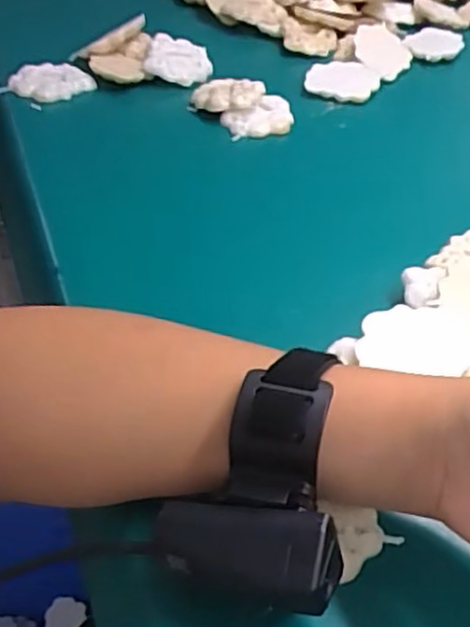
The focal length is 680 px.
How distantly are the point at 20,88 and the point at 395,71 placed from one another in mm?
328

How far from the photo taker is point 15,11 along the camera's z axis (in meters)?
0.923

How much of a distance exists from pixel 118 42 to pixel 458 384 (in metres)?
0.504

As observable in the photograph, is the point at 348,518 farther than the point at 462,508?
Yes

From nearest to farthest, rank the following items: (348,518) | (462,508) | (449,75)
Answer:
1. (462,508)
2. (348,518)
3. (449,75)

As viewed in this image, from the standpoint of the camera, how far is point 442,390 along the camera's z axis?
9.93 inches

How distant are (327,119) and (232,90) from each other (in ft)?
0.269

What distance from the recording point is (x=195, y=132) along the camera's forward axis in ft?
1.912

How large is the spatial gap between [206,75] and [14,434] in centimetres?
41.7

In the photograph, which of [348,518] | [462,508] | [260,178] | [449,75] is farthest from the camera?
[449,75]

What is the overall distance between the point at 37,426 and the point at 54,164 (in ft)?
1.223

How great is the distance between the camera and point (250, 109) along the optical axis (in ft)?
1.860

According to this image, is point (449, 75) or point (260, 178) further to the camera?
point (449, 75)

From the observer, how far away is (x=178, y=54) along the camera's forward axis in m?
0.625

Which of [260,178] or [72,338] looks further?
[260,178]

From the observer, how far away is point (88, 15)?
2.905ft

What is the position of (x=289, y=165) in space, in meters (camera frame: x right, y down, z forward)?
(0.046, -0.121, 0.573)

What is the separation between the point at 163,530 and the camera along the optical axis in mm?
259

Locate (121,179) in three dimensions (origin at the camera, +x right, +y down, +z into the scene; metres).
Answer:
(-0.097, -0.115, 0.616)

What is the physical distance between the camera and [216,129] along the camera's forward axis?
1.886ft

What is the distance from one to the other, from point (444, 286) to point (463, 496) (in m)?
0.163

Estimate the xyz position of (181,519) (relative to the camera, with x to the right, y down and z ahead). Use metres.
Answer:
(-0.021, 0.079, 0.257)

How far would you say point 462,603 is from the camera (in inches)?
10.64
